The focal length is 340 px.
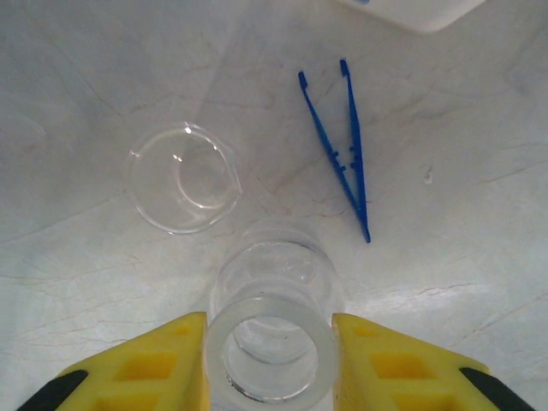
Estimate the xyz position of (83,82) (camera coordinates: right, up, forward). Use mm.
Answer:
(-113, 75, 202)

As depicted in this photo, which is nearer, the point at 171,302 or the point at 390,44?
the point at 390,44

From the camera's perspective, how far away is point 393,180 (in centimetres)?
20.2

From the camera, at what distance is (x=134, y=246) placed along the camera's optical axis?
0.694 ft

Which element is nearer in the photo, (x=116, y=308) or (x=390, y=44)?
(x=390, y=44)

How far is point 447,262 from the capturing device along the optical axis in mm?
206

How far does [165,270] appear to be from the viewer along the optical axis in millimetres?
213

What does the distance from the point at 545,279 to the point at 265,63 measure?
21.6 cm

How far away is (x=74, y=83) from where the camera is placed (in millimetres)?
203

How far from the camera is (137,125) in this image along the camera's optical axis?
0.20 meters

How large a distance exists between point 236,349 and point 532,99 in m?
0.22

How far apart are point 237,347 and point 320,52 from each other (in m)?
0.17

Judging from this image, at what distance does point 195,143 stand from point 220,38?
0.06 meters

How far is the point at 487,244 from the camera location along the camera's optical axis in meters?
0.20

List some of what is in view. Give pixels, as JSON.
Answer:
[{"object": "clear glass flask", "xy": [272, 265]}, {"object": "small clear beaker", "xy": [182, 178]}]

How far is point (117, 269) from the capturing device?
214 mm

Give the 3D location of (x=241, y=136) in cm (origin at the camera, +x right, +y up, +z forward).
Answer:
(-1.6, 4.2, 20.3)
